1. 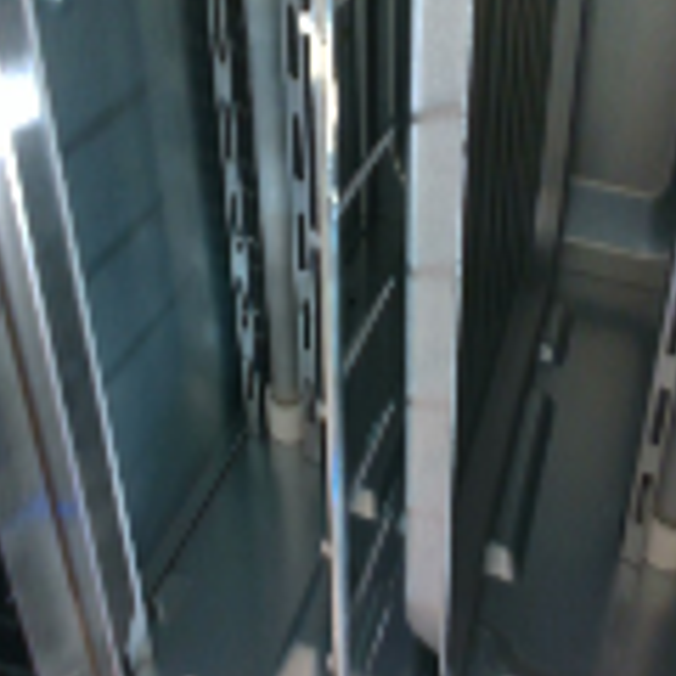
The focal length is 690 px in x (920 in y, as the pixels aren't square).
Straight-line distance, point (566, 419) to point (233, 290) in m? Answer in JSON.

{"result_m": 0.128}

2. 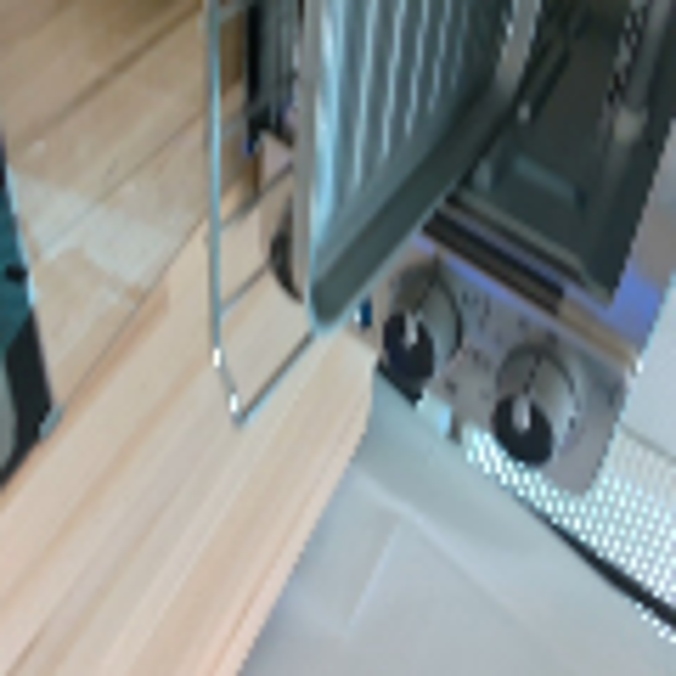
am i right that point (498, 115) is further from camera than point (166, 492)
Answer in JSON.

{"result": false}

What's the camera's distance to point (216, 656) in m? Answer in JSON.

{"result_m": 0.574}

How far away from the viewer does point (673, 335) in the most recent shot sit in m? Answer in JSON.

{"result_m": 1.085}

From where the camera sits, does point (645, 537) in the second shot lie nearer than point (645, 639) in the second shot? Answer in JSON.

{"result": false}

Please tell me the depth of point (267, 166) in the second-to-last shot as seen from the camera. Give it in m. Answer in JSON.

{"result_m": 0.214}

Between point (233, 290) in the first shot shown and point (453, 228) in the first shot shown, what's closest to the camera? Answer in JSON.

{"result": "point (453, 228) in the first shot shown"}

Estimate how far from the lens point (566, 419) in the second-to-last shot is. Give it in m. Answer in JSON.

{"result_m": 0.261}

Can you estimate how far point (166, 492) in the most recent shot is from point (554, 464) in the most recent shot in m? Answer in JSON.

{"result_m": 0.224}

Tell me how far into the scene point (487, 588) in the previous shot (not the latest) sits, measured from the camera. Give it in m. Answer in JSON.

{"result_m": 0.213}

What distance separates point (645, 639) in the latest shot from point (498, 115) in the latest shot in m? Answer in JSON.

{"result_m": 0.586}

